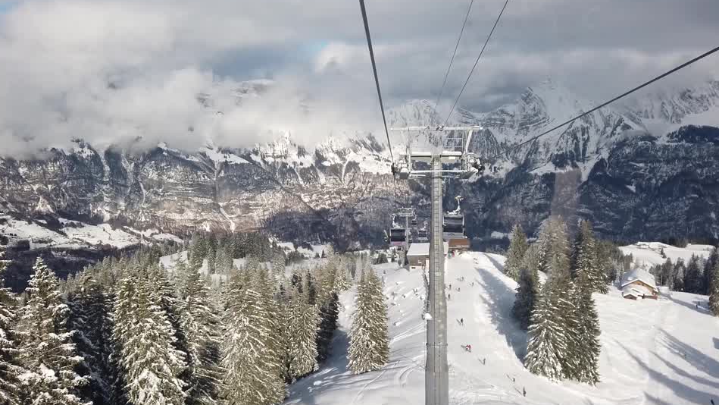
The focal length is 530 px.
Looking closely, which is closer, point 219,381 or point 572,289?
point 219,381

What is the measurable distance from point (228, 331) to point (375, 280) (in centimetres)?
2133

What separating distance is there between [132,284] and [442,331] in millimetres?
21678

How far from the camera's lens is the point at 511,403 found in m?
43.5

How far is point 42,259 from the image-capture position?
22.8 m

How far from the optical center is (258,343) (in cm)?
3867

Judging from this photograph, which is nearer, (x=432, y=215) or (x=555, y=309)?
(x=432, y=215)

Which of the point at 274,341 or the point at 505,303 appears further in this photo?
the point at 505,303

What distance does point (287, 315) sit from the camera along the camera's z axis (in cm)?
5439

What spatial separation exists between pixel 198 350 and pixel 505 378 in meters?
29.6

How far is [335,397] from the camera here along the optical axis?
144 ft

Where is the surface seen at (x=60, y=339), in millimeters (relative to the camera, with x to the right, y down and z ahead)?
(-10702, 4930, 19228)

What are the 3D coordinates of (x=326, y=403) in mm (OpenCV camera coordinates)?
(-2586, 16144, 42343)

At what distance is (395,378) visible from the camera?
158ft

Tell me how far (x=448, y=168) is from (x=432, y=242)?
1.94 meters

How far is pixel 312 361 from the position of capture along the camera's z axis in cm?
5703

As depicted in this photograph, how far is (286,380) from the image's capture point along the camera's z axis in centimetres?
5570

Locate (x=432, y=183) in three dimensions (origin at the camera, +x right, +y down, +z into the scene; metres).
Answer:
(1.80, -0.46, 12.95)

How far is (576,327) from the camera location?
2136 inches

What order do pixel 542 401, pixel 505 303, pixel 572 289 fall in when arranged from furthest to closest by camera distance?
pixel 505 303
pixel 572 289
pixel 542 401

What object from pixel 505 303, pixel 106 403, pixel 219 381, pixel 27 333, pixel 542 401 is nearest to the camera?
pixel 27 333

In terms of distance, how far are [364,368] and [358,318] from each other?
4.93 meters

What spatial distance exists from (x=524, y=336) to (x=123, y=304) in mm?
51717
